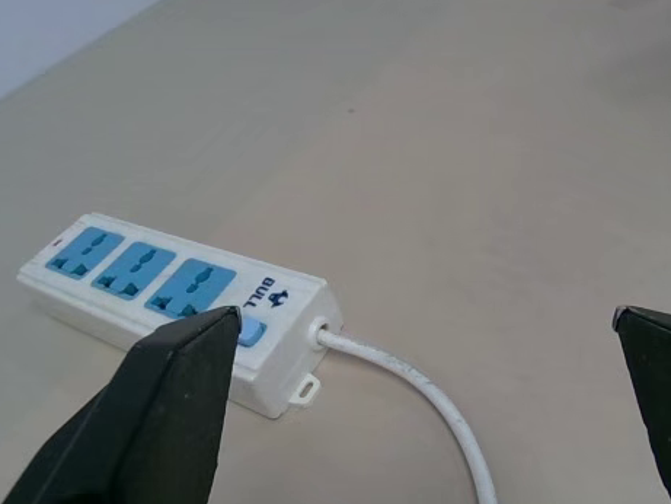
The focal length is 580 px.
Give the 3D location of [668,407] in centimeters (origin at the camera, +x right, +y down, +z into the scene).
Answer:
(5.0, 2.3, 8.2)

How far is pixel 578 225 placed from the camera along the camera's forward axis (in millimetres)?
279

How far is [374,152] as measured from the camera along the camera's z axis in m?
0.365

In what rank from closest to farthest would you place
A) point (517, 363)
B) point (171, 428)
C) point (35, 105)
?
point (171, 428), point (517, 363), point (35, 105)

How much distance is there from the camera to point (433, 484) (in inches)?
8.16

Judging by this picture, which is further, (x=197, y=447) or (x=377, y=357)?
(x=377, y=357)

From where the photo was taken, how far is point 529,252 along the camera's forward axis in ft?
0.902

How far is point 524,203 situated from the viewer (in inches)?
11.80

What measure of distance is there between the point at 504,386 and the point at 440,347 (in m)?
0.034

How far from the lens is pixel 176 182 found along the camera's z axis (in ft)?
1.315

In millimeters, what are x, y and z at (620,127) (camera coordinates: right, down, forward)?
(163, -71, 321)

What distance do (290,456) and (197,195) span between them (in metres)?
0.205

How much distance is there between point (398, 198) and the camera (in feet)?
1.079

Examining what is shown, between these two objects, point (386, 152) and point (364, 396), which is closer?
point (364, 396)

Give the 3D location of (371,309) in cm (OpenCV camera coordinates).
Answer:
(1.8, 2.8, 27.7)

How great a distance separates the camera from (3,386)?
31.0 cm

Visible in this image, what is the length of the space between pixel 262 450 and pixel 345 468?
0.126ft

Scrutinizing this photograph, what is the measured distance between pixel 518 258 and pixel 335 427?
0.392ft

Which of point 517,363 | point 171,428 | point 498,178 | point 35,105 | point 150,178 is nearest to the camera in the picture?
point 171,428

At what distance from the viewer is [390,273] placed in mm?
290

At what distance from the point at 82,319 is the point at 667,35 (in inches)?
15.60

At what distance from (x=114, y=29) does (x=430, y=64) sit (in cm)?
40.8

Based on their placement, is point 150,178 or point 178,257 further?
point 150,178
